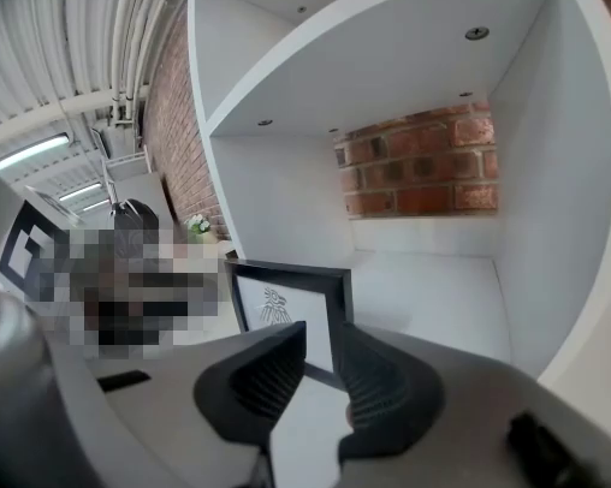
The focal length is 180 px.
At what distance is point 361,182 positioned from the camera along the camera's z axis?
1.285 feet

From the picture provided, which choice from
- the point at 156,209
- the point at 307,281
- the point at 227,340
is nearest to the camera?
the point at 227,340

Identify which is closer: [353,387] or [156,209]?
[353,387]

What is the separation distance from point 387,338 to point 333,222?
0.831 feet

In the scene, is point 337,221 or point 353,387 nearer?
point 353,387

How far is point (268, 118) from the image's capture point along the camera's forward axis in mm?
152

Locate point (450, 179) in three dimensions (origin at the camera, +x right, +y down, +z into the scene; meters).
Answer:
(0.271, -0.118, 0.268)

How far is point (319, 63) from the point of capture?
78mm

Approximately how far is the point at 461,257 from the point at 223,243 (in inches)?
38.66

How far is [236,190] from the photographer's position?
18.6 cm

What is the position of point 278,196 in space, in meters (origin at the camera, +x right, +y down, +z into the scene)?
(-0.035, -0.061, 0.227)

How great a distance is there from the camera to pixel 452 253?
0.246 meters

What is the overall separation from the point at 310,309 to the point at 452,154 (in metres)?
0.355

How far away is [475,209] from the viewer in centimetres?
25.6

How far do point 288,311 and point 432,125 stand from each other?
0.382 m

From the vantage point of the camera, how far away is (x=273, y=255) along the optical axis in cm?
22.8

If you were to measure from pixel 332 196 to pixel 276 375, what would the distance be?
283 mm

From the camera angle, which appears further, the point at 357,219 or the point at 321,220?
the point at 357,219

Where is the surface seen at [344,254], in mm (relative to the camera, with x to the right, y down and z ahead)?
(76, 20, 349)

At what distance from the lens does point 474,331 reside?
0.417 feet

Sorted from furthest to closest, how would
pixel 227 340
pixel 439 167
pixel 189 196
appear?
1. pixel 189 196
2. pixel 439 167
3. pixel 227 340

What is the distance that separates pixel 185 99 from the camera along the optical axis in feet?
2.633

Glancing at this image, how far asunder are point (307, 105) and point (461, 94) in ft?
0.574
